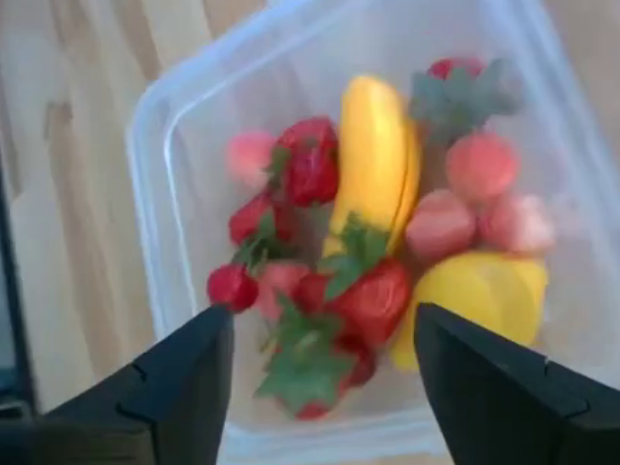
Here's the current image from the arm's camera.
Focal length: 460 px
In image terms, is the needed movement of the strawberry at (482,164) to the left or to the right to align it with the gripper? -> Left.
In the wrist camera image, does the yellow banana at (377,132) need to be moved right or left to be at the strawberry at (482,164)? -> Right.
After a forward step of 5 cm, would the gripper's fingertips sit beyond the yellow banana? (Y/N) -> N.
